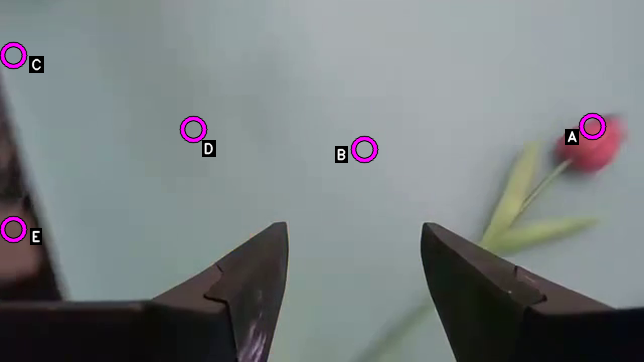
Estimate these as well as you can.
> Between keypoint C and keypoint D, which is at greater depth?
Keypoint C.
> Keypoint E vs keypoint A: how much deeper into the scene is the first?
Roughly 0.119 m.
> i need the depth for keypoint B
Roughly 0.300 m.
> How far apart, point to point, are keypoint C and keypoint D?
Roughly 0.314 m.
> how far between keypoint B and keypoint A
Roughly 0.176 m.
